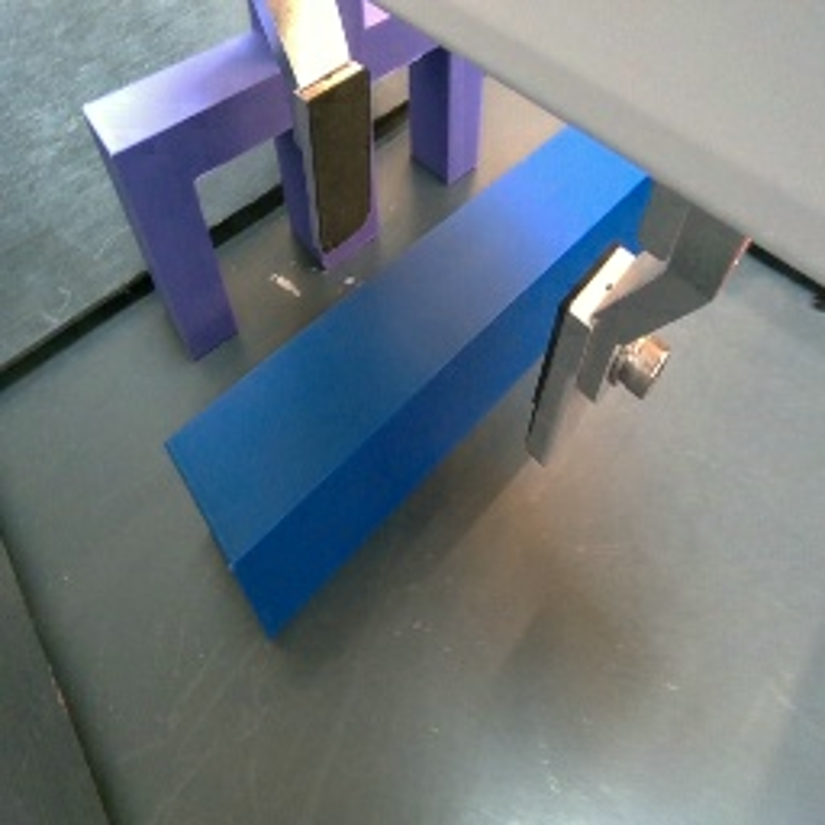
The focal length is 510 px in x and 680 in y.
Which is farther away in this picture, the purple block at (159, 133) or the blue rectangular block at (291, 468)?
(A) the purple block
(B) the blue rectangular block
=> A
